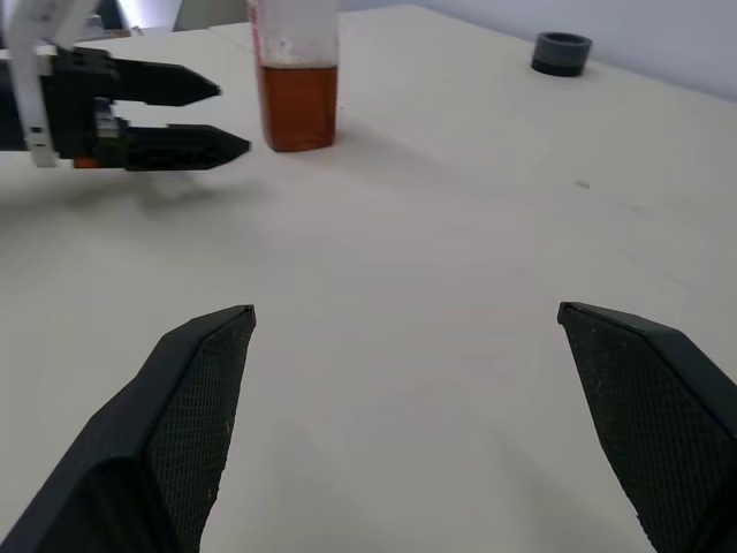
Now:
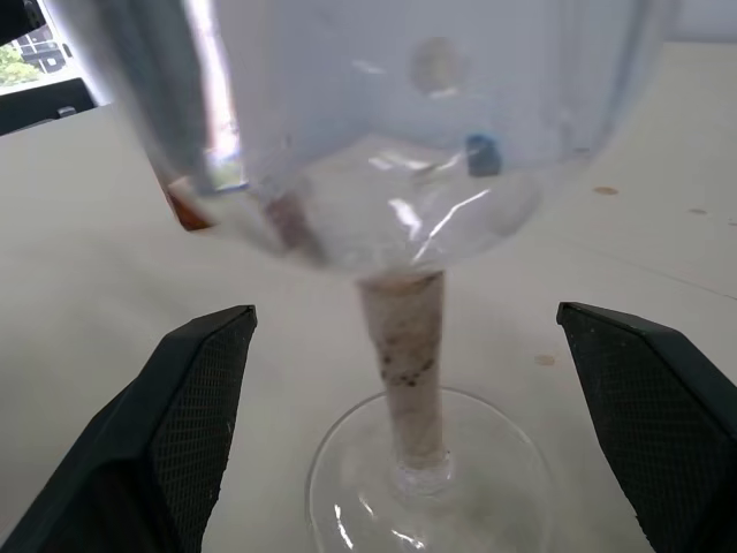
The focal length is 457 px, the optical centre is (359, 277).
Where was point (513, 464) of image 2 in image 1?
[536, 330]
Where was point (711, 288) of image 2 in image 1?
[657, 265]
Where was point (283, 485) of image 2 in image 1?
[408, 322]
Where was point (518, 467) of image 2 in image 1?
[539, 332]
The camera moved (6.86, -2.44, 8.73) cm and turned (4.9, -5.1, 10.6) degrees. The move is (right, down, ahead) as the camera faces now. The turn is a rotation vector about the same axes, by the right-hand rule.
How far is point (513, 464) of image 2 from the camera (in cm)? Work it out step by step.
In image 1: (536, 330)
Lens distortion: small
Corrected for the turn = (536, 330) rotated by (-4.9, 5.1, -10.6) degrees = (598, 334)
Disparity in y = 334 - 464 = -130 px
Pixels from centre = 334 - 277 = 57 px
Depth = (focal length * move down - pixels from centre * move ahead) / disparity = (457 * (-2.44) - 57 * 8.73) / (-130) = (-1115.08 - 497.61) / (-130) = -1612.69 / (-130) = 12.4 cm
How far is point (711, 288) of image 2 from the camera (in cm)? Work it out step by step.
In image 1: (657, 265)
Lens distortion: small
Corrected for the turn = (657, 265) rotated by (-4.9, 5.1, -10.6) degrees = (713, 242)
Disparity in y = 242 - 288 = -46 px
Pixels from centre = 242 - 277 = -35 px
Depth = (focal length * move down - pixels from centre * move ahead) / disparity = (457 * (-2.44) - (-35) * 8.73) / (-46) = (-1115.08 - (-305.55)) / (-46) = -809.53 / (-46) = 17.6 cm
